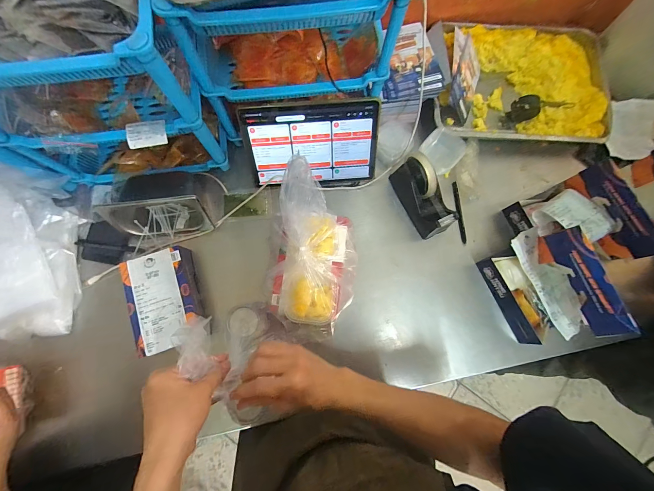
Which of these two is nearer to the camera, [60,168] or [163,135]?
[163,135]

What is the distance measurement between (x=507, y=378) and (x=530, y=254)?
1119 mm

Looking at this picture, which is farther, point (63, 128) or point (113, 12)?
point (63, 128)

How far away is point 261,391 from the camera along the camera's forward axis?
34.0 centimetres

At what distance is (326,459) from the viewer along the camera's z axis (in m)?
0.364

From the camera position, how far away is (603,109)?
0.598 meters

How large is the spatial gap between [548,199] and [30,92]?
2.976 feet

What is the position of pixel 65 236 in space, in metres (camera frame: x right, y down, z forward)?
(-0.502, -0.017, 0.561)

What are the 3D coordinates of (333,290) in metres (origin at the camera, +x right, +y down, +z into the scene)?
(0.009, 0.069, 0.441)

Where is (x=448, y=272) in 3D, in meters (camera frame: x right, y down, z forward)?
(0.254, 0.057, 0.611)

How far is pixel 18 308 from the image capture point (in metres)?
0.510

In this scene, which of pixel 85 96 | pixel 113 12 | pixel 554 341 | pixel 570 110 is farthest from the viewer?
pixel 570 110

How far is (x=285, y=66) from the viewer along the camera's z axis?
0.507 m

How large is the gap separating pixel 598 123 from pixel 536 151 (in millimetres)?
122

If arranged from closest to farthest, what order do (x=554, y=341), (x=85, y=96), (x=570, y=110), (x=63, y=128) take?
(x=63, y=128) → (x=85, y=96) → (x=554, y=341) → (x=570, y=110)

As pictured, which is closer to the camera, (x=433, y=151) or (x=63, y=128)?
(x=63, y=128)

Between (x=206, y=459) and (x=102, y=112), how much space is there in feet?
4.550

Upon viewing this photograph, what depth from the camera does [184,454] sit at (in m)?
0.298

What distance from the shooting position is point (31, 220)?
52.3 centimetres

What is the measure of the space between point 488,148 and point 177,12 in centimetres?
58.8

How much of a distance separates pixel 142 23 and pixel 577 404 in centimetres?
201.3

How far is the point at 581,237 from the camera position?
0.456m

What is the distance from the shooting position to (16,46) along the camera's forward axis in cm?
32.7
